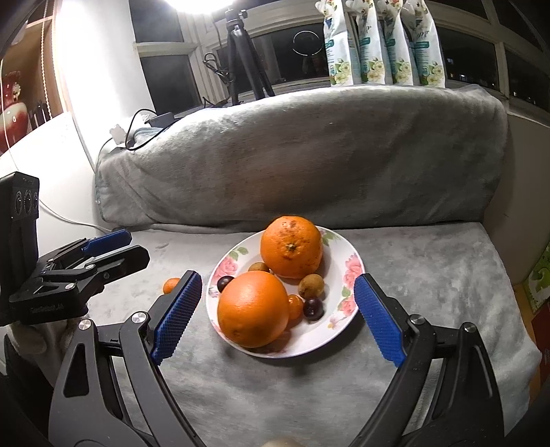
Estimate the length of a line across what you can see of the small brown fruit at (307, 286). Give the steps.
True size ≈ 2.7 cm
Endpoints: (298, 289), (323, 283)
Apparent size = √((323 - 298)² + (289 - 283)²) = 26 px
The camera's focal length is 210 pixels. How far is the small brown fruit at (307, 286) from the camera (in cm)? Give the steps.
Depth = focal length × true size / apparent size = 210 × 2.7 / 26 = 21.8 cm
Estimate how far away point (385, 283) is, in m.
0.211
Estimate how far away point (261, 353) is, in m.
0.157
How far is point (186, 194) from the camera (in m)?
0.332
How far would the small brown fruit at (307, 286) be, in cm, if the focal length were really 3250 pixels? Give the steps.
Depth = focal length × true size / apparent size = 3250 × 2.7 / 26 = 337.5 cm
